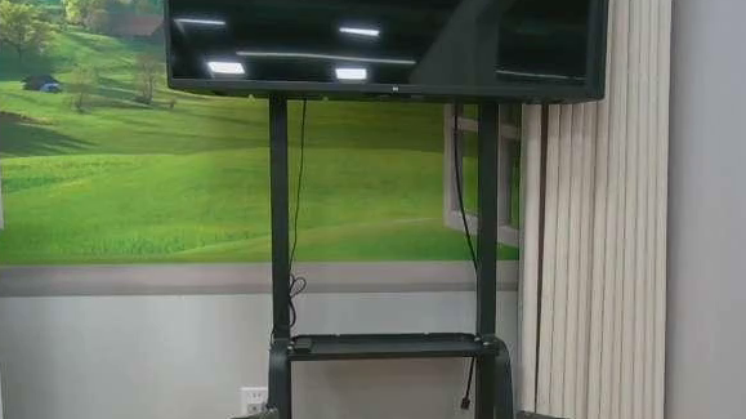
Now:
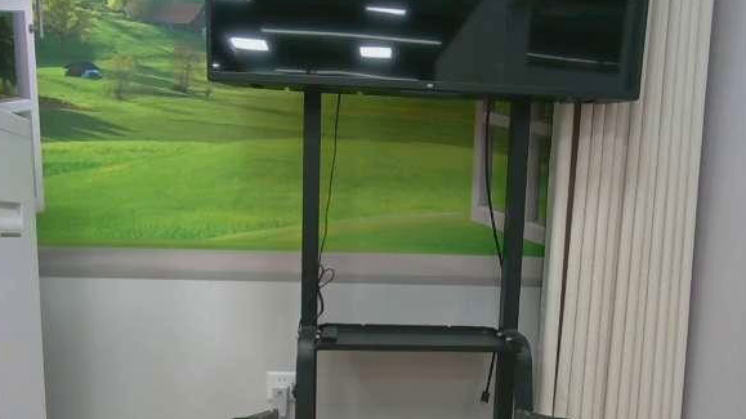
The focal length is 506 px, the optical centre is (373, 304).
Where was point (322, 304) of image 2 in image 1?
[294, 315]
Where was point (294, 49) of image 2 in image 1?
[257, 56]
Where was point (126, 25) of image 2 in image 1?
[86, 37]
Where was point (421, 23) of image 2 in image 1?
[384, 27]
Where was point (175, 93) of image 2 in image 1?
[138, 105]
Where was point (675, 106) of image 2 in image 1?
[641, 105]
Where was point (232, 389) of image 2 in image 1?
[204, 408]
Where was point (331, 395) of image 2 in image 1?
[308, 409]
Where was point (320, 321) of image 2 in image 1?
[292, 332]
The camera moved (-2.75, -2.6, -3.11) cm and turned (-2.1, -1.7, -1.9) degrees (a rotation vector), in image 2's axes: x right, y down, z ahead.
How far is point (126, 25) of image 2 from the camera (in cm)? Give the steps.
Match in image 1: (86, 37)
Lens distortion: small
Without the rotation = (86, 37) rotated by (2.1, 1.7, 1.9) degrees = (109, 8)
Disparity in x = 109 − 126 = -17 px
Pixels from centre = 109 − 373 = -264 px
Depth = (focal length × move right − pixels from centre × move ahead) ÷ disparity = (506 × (-2.75) − (-264) × (-3.11)) ÷ (-17) = (-1391.5 − 821.04) ÷ (-17) = -2212.54 ÷ (-17) = 130.1 cm
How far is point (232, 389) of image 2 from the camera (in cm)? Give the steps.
Match in image 1: (204, 408)
Lens distortion: small
Without the rotation = (204, 408) rotated by (2.1, 1.7, 1.9) degrees = (219, 383)
Disparity in x = 219 − 232 = -13 px
Pixels from centre = 219 − 373 = -154 px
Depth = (focal length × move right − pixels from centre × move ahead) ÷ disparity = (506 × (-2.75) − (-154) × (-3.11)) ÷ (-13) = (-1391.5 − 478.94) ÷ (-13) = -1870.44 ÷ (-13) = 143.9 cm
